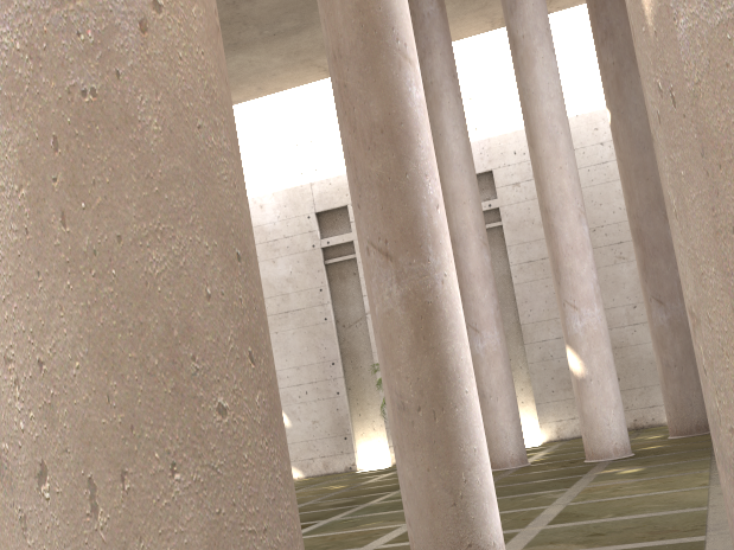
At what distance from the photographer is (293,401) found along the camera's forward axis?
29680mm

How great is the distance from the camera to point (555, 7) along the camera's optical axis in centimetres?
2629

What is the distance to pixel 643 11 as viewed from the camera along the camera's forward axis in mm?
3044

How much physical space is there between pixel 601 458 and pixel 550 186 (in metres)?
4.93

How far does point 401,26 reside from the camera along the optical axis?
9296mm

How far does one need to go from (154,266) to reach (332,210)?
1086 inches

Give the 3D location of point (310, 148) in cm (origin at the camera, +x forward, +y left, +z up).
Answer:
(3010, 163, 358)

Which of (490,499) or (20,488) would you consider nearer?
(20,488)

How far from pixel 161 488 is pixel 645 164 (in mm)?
20793

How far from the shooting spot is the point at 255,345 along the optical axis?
8.63 ft

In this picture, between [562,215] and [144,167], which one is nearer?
[144,167]

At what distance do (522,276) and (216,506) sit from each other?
25.9m

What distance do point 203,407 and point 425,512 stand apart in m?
6.54

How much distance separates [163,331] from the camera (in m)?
2.43

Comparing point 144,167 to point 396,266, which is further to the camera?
point 396,266

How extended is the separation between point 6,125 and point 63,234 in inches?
11.8

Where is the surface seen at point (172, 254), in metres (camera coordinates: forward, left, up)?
(2.48, 0.46, 0.05)

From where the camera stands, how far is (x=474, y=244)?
20.9 metres

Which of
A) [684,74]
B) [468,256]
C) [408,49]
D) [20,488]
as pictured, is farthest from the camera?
[468,256]

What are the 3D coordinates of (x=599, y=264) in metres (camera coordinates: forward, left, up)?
(27.36, -5.94, 0.24)

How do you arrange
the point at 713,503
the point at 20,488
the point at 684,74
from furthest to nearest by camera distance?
the point at 713,503, the point at 684,74, the point at 20,488

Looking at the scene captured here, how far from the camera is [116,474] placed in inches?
92.0

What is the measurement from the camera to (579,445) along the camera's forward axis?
24407 mm
